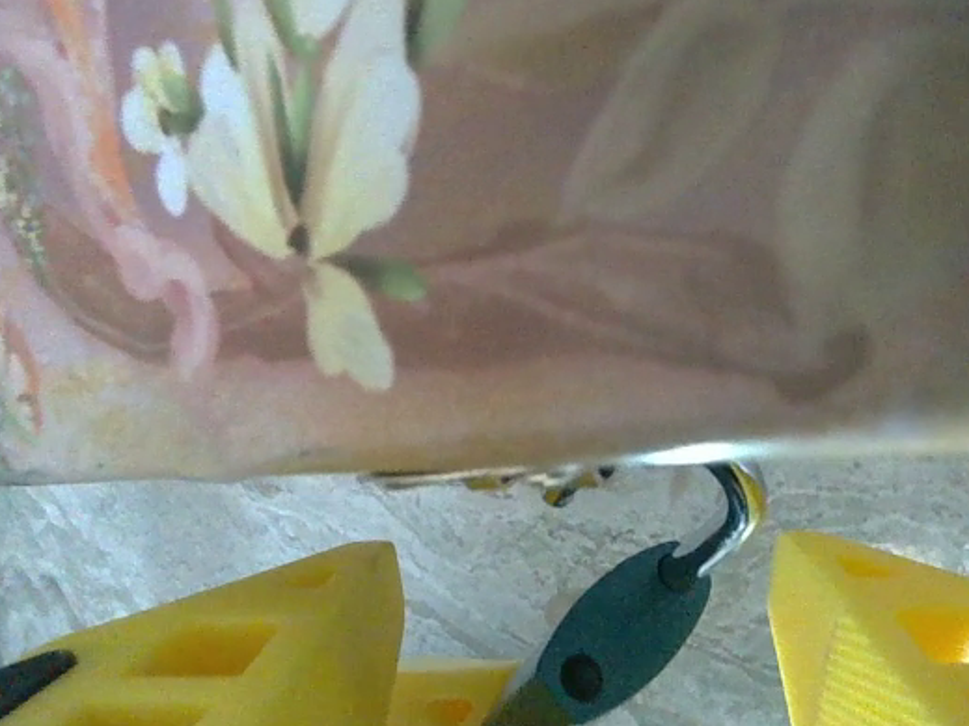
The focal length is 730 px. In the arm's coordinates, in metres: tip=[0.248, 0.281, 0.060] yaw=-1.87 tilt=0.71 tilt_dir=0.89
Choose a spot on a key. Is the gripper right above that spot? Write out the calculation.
Key: pixel (522, 717)
Going straight down, the gripper lands at: (740, 461)
Offset right in the picture ≈ -0.006 m
Offset up in the picture ≈ -0.021 m
Picture right, in the arm's axes = (cos(yaw), sin(yaw)) = (cos(-1.87), sin(-1.87)) = (-0.295, -0.956)
Picture up, in the arm's axes = (-sin(yaw), cos(yaw)) = (0.956, -0.295)
Move = offset right × picture right + offset up × picture up = -0.006 × (-0.295, -0.956) + (-0.021) × (0.956, -0.295) = (-0.018, 0.012) m
Goal = tip + move = (0.248, 0.281) + (-0.018, 0.012) = (0.230, 0.293) m
Distance to move = √((-0.018)² + 0.012²) = 0.022 m
Lined up (within 0.02 m)? 0.022 ≥ 0.02, so no
